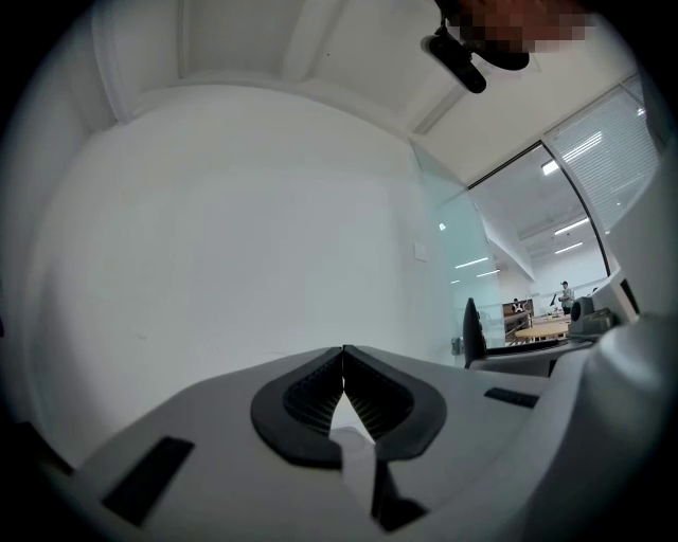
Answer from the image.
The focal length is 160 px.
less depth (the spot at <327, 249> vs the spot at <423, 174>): the spot at <327, 249>
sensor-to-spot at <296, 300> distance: 476 mm
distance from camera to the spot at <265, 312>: 433 mm
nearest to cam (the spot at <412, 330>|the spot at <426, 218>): the spot at <412, 330>
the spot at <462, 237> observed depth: 919 mm
